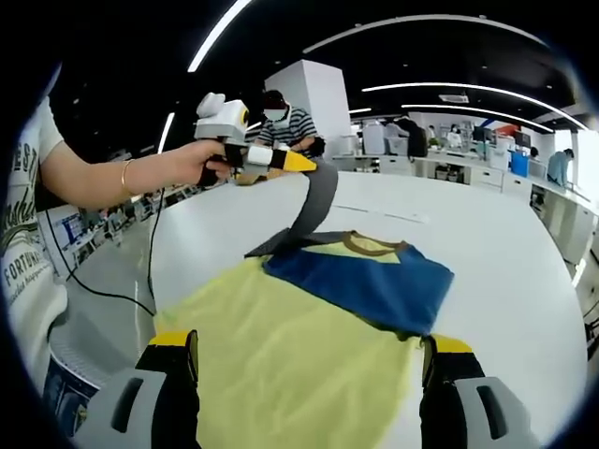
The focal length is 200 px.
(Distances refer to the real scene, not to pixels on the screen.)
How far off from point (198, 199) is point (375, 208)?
1315 mm

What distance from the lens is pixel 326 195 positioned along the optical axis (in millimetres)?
296

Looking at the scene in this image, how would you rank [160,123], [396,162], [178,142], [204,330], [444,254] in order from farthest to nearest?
1. [178,142]
2. [160,123]
3. [396,162]
4. [444,254]
5. [204,330]

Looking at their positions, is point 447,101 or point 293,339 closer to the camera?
point 293,339

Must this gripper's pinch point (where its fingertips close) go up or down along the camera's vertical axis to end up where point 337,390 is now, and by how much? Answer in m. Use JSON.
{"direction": "down", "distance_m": 0.085}

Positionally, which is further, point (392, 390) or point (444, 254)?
point (444, 254)

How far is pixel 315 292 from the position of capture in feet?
0.93

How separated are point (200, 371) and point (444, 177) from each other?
512.2 cm

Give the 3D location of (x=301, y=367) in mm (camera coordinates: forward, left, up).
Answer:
(179, 6, -131)

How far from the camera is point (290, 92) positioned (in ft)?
8.58

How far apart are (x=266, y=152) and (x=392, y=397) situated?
310 mm

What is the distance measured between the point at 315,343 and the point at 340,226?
332 millimetres

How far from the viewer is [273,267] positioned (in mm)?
357

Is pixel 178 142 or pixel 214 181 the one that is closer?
pixel 214 181

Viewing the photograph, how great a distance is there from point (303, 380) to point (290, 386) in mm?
15

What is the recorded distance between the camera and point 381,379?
0.15 metres

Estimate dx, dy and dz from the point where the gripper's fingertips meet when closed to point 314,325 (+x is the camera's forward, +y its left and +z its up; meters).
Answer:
(0.099, 0.003, -0.047)

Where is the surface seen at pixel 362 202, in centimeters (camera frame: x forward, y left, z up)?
(62.6, -18.2, 13.0)

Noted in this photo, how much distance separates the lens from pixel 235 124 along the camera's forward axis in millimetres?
223

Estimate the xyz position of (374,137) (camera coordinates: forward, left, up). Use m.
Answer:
(2.221, -0.882, 1.371)

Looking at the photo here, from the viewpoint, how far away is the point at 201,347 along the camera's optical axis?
0.699 ft

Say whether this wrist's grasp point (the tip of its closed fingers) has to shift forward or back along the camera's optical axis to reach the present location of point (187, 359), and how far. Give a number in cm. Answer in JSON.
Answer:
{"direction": "back", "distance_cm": 6.2}

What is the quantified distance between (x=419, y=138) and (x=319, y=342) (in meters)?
2.50

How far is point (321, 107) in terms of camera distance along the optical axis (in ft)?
8.72

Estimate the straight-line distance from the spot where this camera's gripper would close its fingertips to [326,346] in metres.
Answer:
0.09

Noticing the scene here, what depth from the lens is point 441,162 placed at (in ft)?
5.95

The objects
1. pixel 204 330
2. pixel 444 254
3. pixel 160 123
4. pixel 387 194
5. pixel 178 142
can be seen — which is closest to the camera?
pixel 204 330
